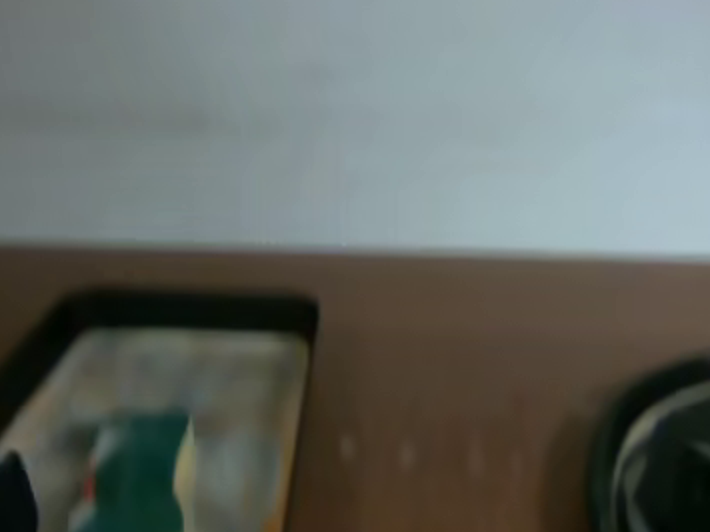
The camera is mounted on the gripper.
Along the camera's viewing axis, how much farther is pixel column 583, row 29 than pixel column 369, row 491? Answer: 7.6 in.
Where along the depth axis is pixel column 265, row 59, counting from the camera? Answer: 22.3 in.
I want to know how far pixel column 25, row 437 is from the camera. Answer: 14.9 in.
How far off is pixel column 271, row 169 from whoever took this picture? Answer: 23.9 in.
